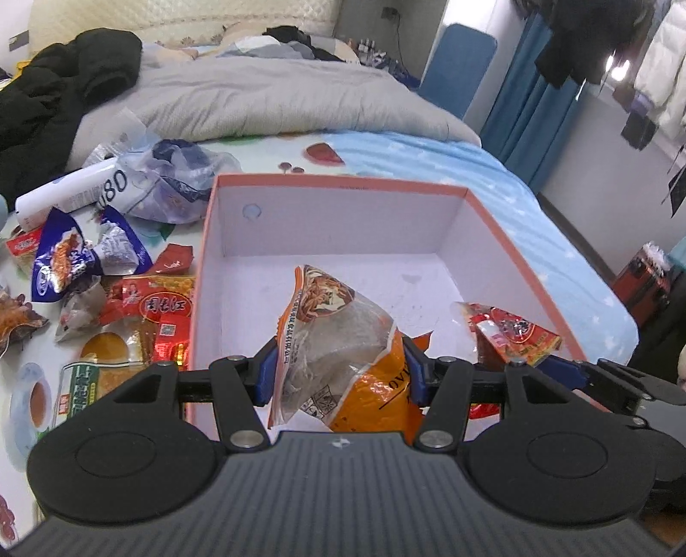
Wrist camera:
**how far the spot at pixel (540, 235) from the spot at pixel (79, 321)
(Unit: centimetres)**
about 77 cm

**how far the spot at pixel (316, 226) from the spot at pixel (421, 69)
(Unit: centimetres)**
about 170 cm

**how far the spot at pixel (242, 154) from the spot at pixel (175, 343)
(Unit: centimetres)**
about 40 cm

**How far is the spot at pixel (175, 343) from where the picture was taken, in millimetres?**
about 267 mm

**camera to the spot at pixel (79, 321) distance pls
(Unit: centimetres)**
about 24 cm

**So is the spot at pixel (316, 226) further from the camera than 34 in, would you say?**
no

